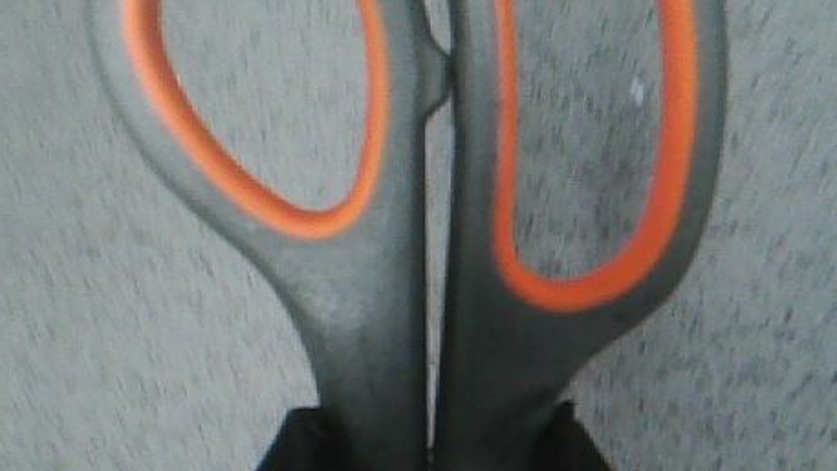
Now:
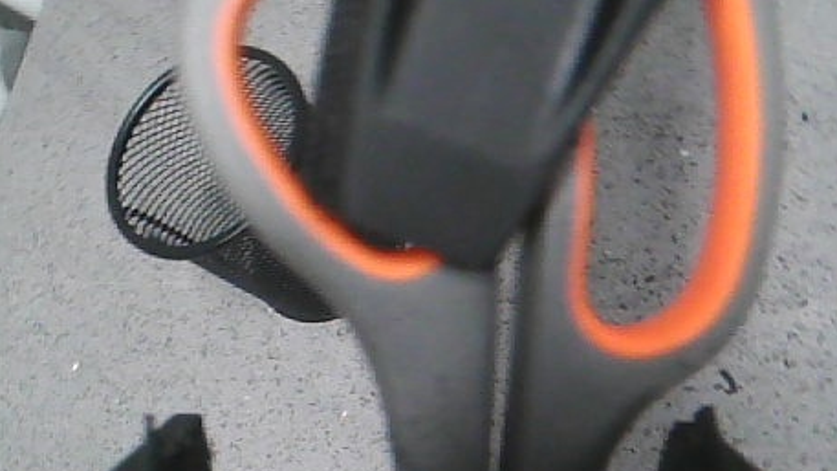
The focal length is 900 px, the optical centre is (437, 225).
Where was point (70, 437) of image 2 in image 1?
out of view
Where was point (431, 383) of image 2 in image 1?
moved
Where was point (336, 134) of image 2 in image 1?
moved
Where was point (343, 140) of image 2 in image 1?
moved
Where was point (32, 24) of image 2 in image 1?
out of view
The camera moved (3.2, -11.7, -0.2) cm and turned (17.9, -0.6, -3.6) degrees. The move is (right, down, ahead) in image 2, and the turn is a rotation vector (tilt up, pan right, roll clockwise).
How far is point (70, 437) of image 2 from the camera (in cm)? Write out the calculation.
Match in image 1: out of view, so can't triangulate
Estimated depth: about 43.5 cm
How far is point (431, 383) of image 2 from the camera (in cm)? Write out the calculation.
Match in image 1: it moved, so can't triangulate
Estimated depth: about 11.2 cm
